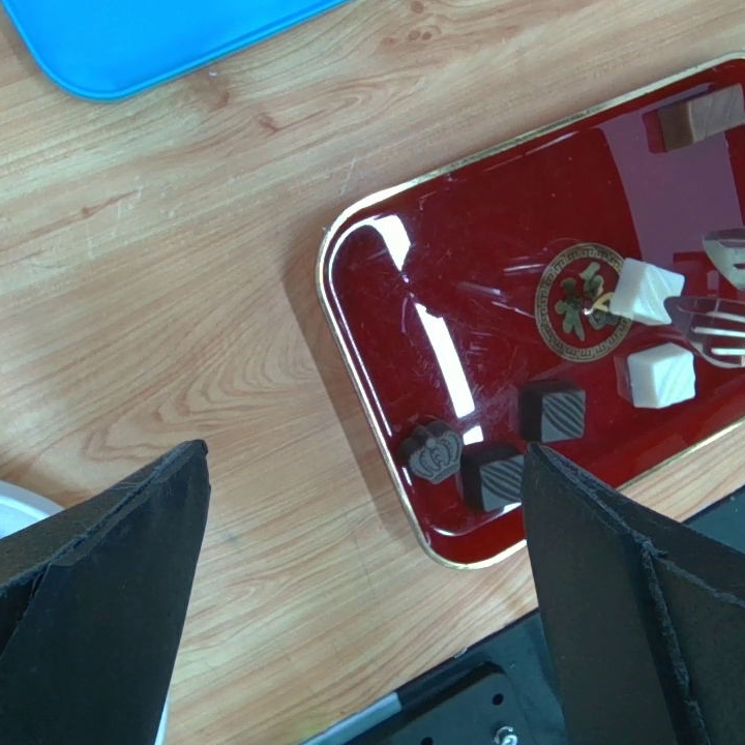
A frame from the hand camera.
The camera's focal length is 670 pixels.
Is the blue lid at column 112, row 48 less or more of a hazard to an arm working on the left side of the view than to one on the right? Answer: More
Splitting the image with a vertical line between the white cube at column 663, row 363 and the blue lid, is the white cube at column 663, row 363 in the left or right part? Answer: Right
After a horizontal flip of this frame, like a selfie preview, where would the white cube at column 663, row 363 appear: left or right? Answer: Left
